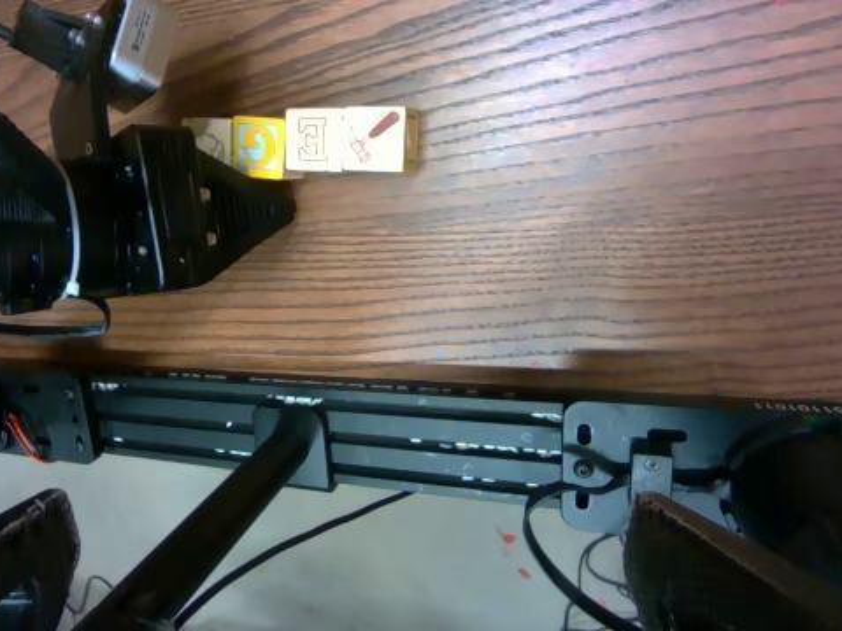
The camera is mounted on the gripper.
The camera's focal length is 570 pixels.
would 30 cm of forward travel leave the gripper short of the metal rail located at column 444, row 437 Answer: no
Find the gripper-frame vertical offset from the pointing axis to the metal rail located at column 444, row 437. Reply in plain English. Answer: Go 11.7 cm down.
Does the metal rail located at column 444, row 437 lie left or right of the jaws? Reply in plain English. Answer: Right, no doubt.
